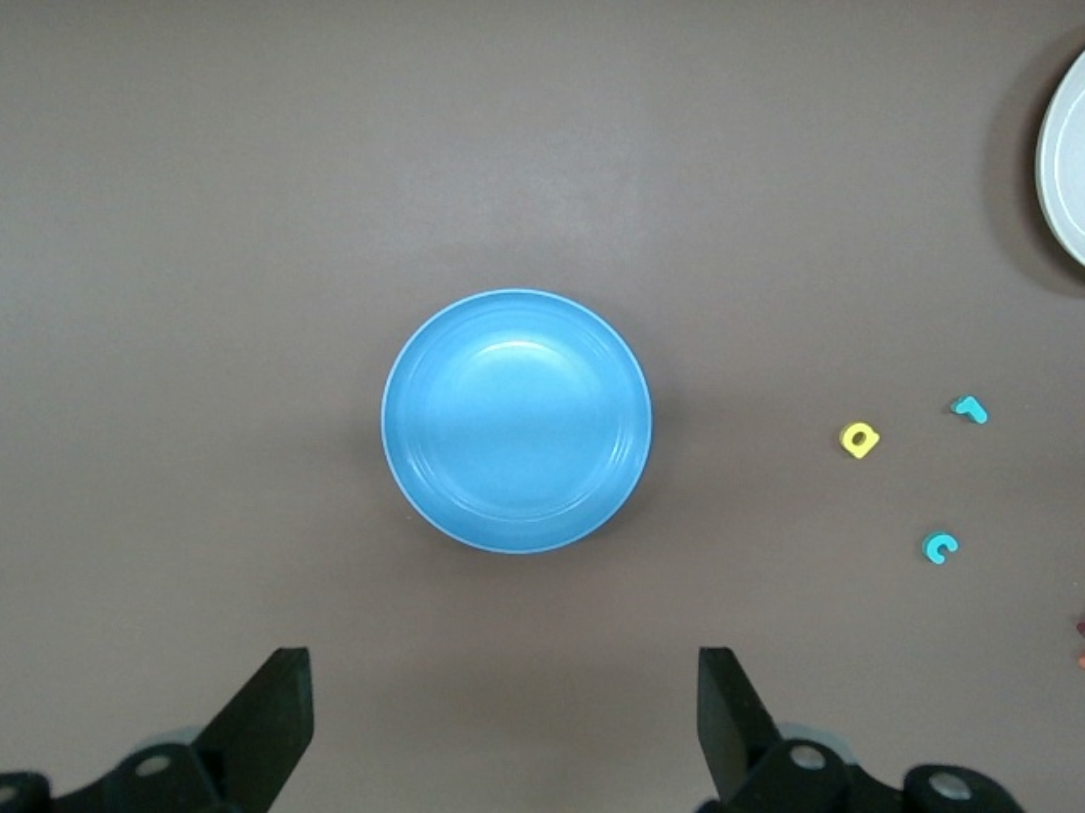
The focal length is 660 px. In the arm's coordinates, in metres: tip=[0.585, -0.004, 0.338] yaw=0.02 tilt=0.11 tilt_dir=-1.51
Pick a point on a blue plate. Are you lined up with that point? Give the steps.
Blue plate: pixel (517, 422)
Where the gripper would land: (531, 407)
Gap right in the picture ≈ -0.011 m
Gap up in the picture ≈ -0.012 m
Picture right, in the arm's axes = (cos(yaw), sin(yaw)) = (cos(0.02), sin(0.02)) = (1.000, 0.020)
Picture up, in the arm's axes = (-sin(yaw), cos(yaw)) = (-0.020, 1.000)
Move = gap right × picture right + gap up × picture up = -0.011 × (1.000, 0.020) + (-0.012) × (-0.020, 1.000) = (-0.011, -0.012) m
Goal = tip + move = (0.585, -0.004) + (-0.011, -0.012) = (0.574, -0.016) m
Distance to move = √((-0.011)² + (-0.012)²) = 0.016 m
Lined up (within 0.02 m)? 0.016 < 0.02, so yes
